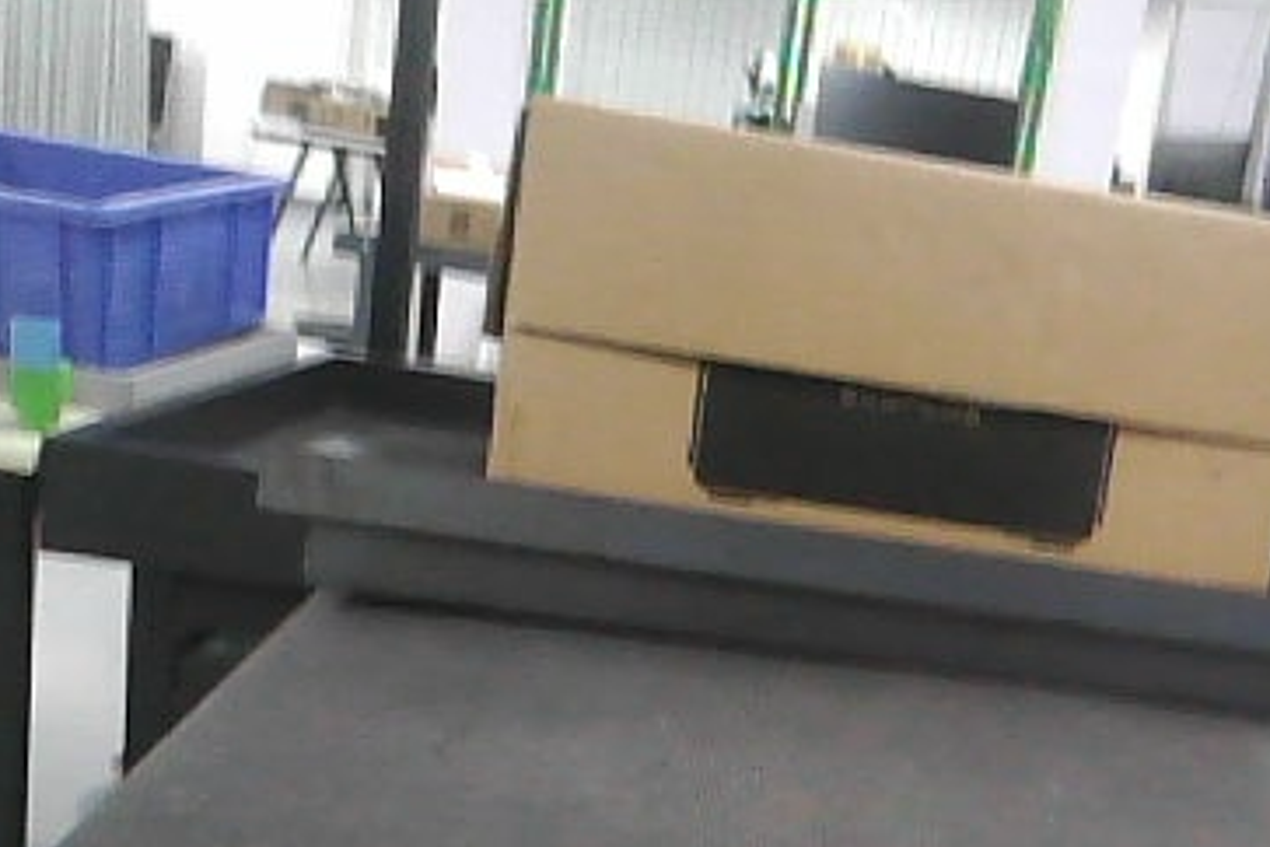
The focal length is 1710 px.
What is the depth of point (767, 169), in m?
0.97
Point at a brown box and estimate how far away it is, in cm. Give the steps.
Position in the image: (995, 362)
Edges: (875, 532), (933, 162)
Size in the image = √((933 − 875)² + (532 − 162)²) = 375 px
Physical size ≈ 21.4 cm
Depth = focal length × physical size ÷ size in the image = 1710 × 21.4 ÷ 375 = 97.6 cm
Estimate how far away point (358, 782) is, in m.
0.74
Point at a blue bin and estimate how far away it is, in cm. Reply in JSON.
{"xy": [138, 253], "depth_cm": 157.6}
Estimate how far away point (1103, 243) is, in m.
0.99
